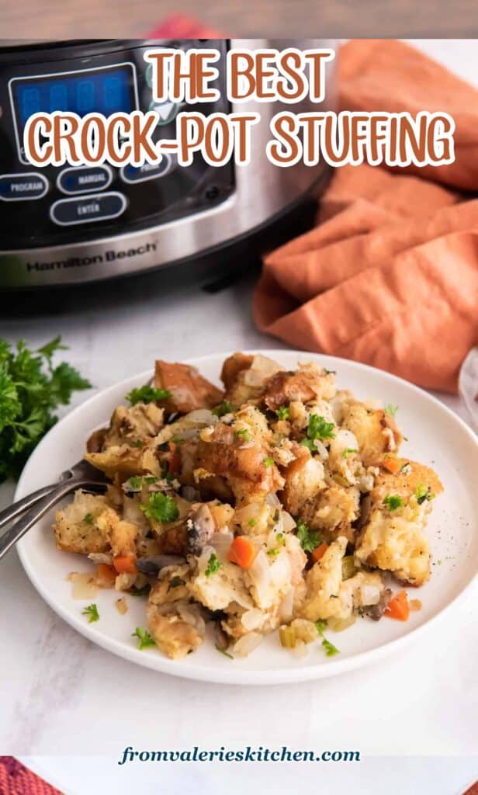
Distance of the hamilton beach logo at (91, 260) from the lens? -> The hamilton beach logo at (91, 260) sits about 88.7 centimeters away.
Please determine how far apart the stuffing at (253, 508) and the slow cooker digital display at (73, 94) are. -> Somewhere around 26.6 centimeters.
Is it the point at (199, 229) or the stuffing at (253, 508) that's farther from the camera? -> The point at (199, 229), it's more distant.
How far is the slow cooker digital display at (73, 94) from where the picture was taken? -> That's 83.2 centimeters.
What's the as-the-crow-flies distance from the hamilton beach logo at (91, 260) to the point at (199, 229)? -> approx 6.6 centimeters
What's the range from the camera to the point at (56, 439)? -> 81.1 centimeters.
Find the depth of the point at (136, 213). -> The point at (136, 213) sits about 88.0 centimeters away.
